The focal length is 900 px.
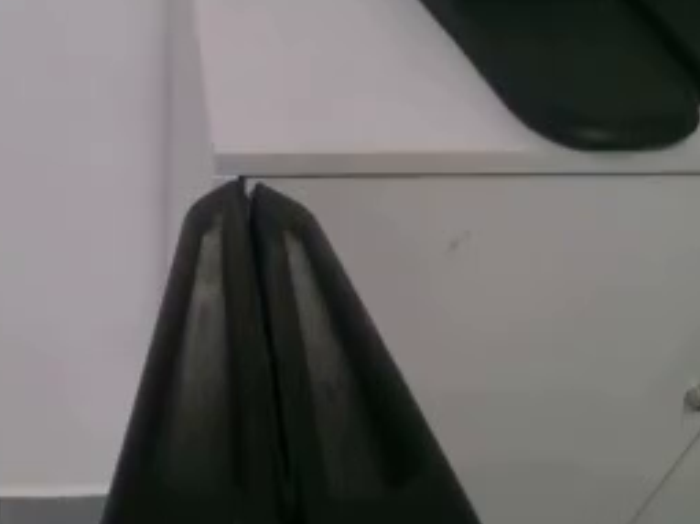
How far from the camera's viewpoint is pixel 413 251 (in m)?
0.369

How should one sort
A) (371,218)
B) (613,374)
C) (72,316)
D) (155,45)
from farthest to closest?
1. (72,316)
2. (155,45)
3. (613,374)
4. (371,218)

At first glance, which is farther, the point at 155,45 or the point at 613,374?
the point at 155,45

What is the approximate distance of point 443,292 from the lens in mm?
392

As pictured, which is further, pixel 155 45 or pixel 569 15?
pixel 155 45

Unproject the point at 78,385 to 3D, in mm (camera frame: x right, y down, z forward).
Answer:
(-276, 125, 870)

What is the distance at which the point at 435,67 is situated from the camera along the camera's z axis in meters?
0.374

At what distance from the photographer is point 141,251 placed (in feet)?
2.480

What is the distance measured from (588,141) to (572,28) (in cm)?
6.4

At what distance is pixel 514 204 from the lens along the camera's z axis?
36.3 centimetres

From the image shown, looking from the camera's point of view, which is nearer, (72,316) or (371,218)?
(371,218)

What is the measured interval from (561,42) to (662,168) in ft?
0.207

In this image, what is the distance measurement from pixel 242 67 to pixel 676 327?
0.242 metres

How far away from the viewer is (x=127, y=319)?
2.667 feet

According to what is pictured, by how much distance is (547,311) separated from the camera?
41.8cm

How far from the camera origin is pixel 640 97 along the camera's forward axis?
35.9cm

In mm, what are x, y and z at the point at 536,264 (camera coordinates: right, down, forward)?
(74, 1, 392)

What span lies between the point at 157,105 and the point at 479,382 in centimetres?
34.4

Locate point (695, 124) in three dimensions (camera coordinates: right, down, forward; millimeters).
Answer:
(126, -52, 364)

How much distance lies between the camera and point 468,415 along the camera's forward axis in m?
0.470

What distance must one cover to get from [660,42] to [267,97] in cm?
17.6

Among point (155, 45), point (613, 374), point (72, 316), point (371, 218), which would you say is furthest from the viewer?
point (72, 316)

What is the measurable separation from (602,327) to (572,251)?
0.062 meters
